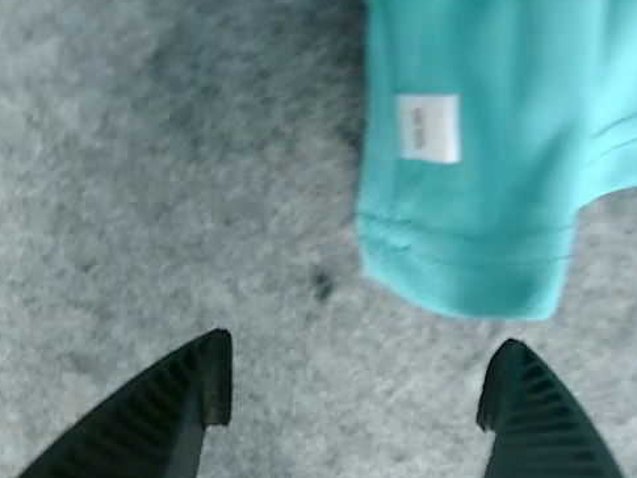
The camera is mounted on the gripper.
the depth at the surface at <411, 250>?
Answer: Approximately 17cm
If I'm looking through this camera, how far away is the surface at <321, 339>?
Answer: Approximately 17cm
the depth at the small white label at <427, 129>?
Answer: Approximately 16cm
